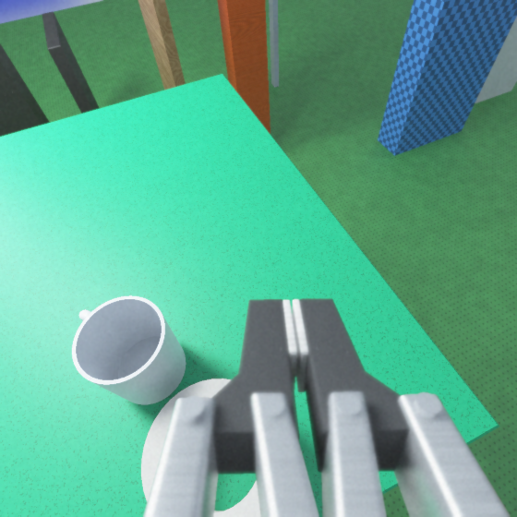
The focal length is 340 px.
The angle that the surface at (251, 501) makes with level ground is 0 deg.
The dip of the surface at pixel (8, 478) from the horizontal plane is 0 deg.
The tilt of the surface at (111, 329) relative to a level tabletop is 88 deg.
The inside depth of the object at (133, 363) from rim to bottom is 82 mm.
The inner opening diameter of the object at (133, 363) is 72 mm.
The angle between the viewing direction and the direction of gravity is 35 deg.
